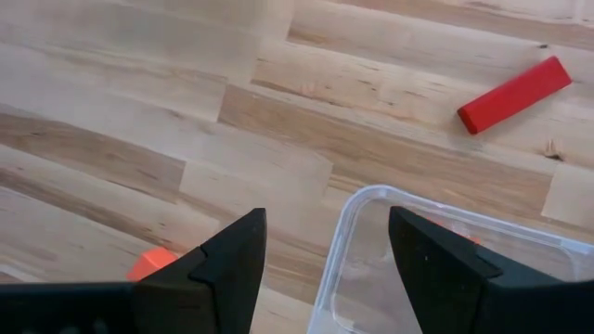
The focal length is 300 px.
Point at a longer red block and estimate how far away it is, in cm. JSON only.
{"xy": [545, 78], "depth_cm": 22.9}
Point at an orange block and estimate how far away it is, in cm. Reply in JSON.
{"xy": [155, 258], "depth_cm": 27.1}
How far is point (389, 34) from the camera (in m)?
0.266
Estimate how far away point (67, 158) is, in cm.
31.8
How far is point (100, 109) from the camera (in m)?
0.313
